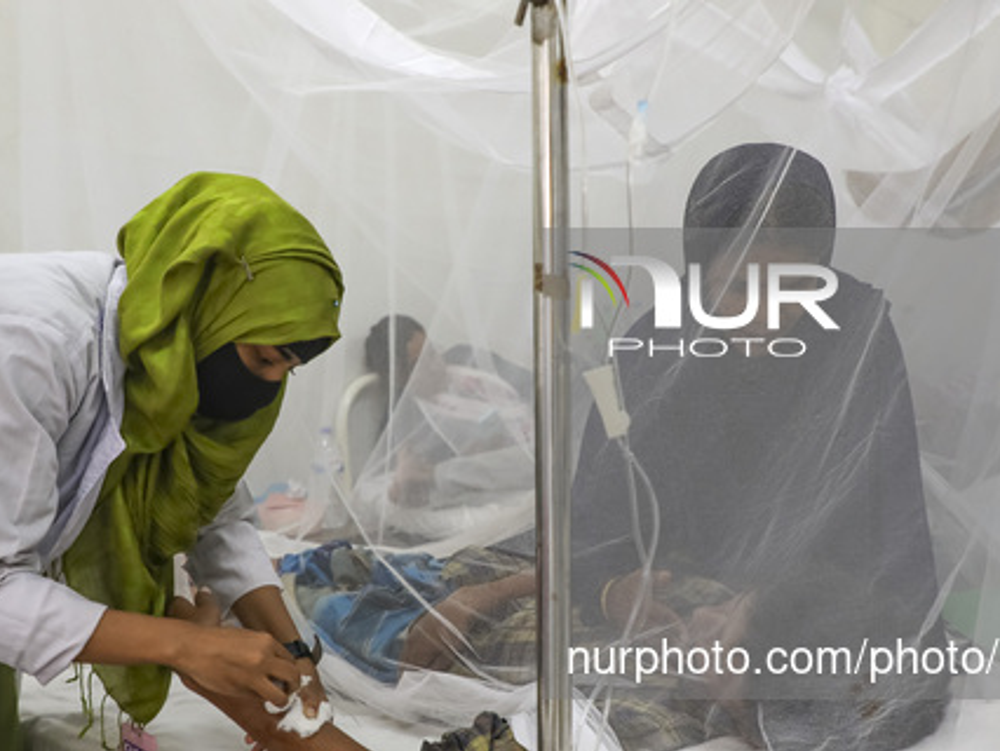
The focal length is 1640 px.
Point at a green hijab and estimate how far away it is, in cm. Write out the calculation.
Pixel: (165, 334)
Opposite edges: (109, 691), (250, 179)
Size in the image = √((250 − 109)² + (691 − 179)²) = 531 px
True size ≈ 53.8 cm
Distance from the camera = focal length × true size ÷ size in the image = 1640 × 53.8 ÷ 531 = 166.2 cm
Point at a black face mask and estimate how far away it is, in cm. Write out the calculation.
Pixel: (231, 388)
Opposite edges: (198, 371), (268, 402)
Size in the image = √((268 − 198)² + (402 − 371)²) = 77 px
True size ≈ 8.1 cm
Distance from the camera = focal length × true size ÷ size in the image = 1640 × 8.1 ÷ 77 = 172.5 cm
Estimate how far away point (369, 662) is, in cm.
189.1
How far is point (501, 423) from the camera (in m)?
1.889
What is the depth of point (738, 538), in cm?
133.5
